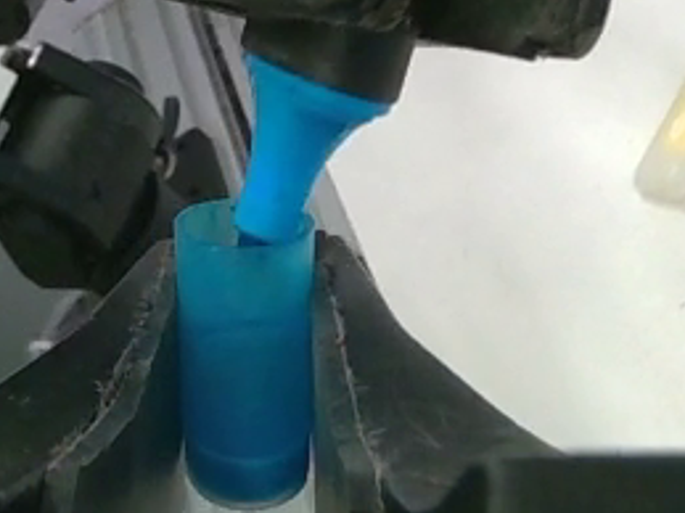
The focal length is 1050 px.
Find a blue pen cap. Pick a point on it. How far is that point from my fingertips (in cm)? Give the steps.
Where the fingertips would meet: pixel (251, 261), depth ≈ 14.9 cm
Blue pen cap: pixel (244, 292), depth ≈ 11.5 cm
Ahead = object depth - fingertip depth = 11.5 - 14.9 = -3.4 cm
Right of the fingertips ≈ 0.0 cm
Down from the fingertips ≈ -0.1 cm
Straight-line distance = sqrt(ahead^2 + right^2 + down^2) = sqrt((-3.4)^2 + 0.0^2 + (-0.1)^2) = 3.4 cm
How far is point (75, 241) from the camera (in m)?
0.424
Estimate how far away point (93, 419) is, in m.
0.084
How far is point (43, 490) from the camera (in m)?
0.064
